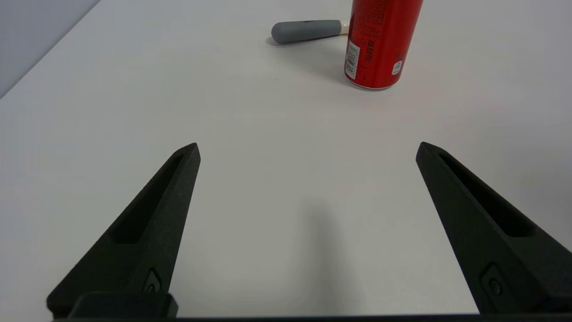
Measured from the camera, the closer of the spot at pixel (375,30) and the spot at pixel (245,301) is the spot at pixel (245,301).
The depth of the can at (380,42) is 246 mm.
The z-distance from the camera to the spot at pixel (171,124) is 256 mm.
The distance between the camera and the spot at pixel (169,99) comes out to 280 mm.
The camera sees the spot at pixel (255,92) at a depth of 286 mm.
